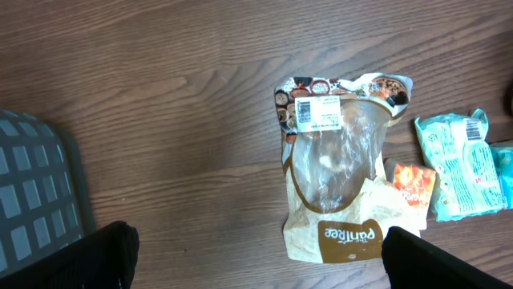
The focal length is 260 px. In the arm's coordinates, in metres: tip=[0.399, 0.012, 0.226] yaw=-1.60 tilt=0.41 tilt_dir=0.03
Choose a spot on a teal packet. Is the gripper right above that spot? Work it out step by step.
Teal packet: at (467, 196)
Spot straight below the gripper: (261, 163)
Error right in the picture ≈ 0.232 m
Error up in the picture ≈ -0.031 m
Picture right, in the arm's axes = (cos(yaw), sin(yaw)) = (cos(-1.60), sin(-1.60)) = (-0.029, -1.000)
Picture up, in the arm's axes = (-sin(yaw), cos(yaw)) = (1.000, -0.029)
Move = error right · picture right + error up · picture up = 0.232 · (-0.029, -1.000) + (-0.031) · (1.000, -0.029) = (-0.038, -0.231) m
Target = tip + move = (0.399, 0.012) + (-0.038, -0.231) = (0.361, -0.219) m
Distance to move = √((-0.038)² + (-0.231)²) = 0.234 m
Lined up (within 0.02 m)? 0.234 ≥ 0.02, so no
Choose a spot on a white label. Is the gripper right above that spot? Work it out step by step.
White label: at (317, 109)
Spot straight below the gripper: (261, 163)
Error right in the picture ≈ 0.061 m
Error up in the picture ≈ 0.064 m
Picture right, in the arm's axes = (cos(yaw), sin(yaw)) = (cos(-1.60), sin(-1.60)) = (-0.029, -1.000)
Picture up, in the arm's axes = (-sin(yaw), cos(yaw)) = (1.000, -0.029)
Move = error right · picture right + error up · picture up = 0.061 · (-0.029, -1.000) + 0.064 · (1.000, -0.029) = (0.062, -0.063) m
Target = tip + move = (0.399, 0.012) + (0.062, -0.063) = (0.461, -0.051) m
Distance to move = √(0.062² + (-0.063)²) = 0.088 m
Lined up (within 0.02 m)? 0.088 ≥ 0.02, so no
